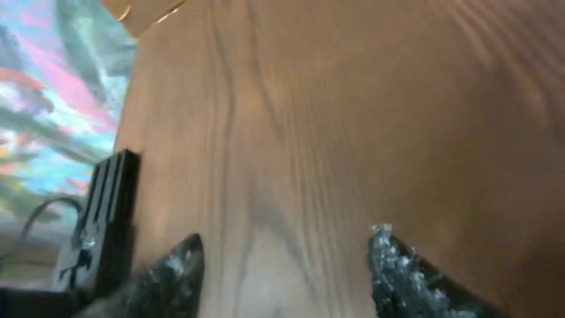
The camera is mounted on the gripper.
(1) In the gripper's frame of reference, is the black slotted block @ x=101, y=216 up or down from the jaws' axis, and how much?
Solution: Down 12.4 cm
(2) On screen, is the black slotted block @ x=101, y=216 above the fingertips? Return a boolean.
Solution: True
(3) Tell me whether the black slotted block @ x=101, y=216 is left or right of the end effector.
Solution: left
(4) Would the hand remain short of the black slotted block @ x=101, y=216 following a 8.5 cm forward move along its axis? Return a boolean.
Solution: True
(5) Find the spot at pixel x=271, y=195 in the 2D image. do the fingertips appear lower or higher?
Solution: Lower
